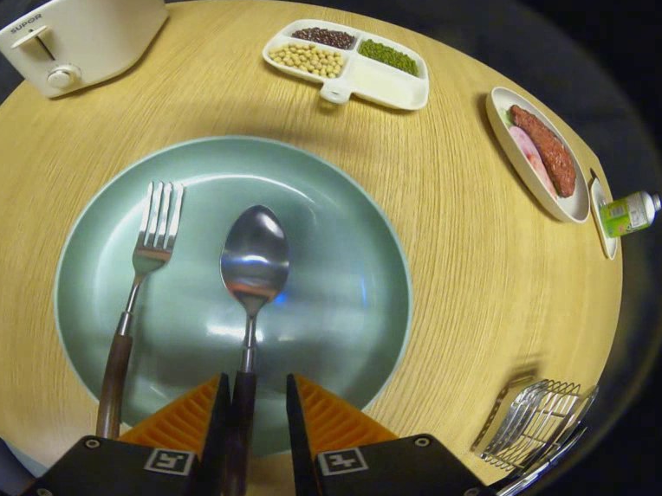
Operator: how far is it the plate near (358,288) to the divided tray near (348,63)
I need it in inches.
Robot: 9.3
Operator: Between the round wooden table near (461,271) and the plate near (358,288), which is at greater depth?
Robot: round wooden table
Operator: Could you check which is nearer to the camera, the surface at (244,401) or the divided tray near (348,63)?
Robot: surface at (244,401)
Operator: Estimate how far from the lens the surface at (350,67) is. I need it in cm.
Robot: 21.8
